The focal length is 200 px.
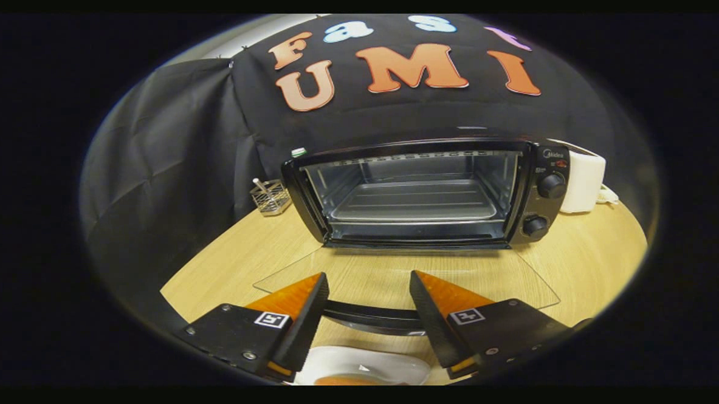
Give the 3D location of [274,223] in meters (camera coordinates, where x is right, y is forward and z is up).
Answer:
(-0.249, 0.540, -0.071)

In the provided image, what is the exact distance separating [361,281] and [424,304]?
0.589 feet

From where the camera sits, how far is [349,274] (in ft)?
0.95

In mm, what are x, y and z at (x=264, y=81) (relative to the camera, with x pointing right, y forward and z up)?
(-475, 713, 684)

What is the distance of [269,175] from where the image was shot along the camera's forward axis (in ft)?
3.48

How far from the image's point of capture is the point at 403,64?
0.53m

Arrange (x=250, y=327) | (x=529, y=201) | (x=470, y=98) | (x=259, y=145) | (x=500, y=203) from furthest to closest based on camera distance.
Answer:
(x=259, y=145)
(x=470, y=98)
(x=500, y=203)
(x=529, y=201)
(x=250, y=327)

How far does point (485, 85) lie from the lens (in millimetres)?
466

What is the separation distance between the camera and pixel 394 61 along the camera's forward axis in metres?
0.53

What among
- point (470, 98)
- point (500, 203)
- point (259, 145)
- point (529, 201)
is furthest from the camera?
point (259, 145)

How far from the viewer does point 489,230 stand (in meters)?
0.23

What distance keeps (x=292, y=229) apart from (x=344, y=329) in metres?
0.34

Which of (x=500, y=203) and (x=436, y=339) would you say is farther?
(x=500, y=203)

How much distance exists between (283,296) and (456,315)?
0.329 ft

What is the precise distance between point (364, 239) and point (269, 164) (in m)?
0.92

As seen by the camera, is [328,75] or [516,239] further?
[328,75]

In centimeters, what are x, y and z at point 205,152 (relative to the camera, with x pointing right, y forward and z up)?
(-74.3, 71.0, 27.7)

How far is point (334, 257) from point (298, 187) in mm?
154

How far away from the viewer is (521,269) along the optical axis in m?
0.19

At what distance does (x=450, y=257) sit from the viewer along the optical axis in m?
0.27

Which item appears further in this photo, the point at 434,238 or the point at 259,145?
the point at 259,145

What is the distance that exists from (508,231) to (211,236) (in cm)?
109.9

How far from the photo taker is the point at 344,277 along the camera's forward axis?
28.7cm
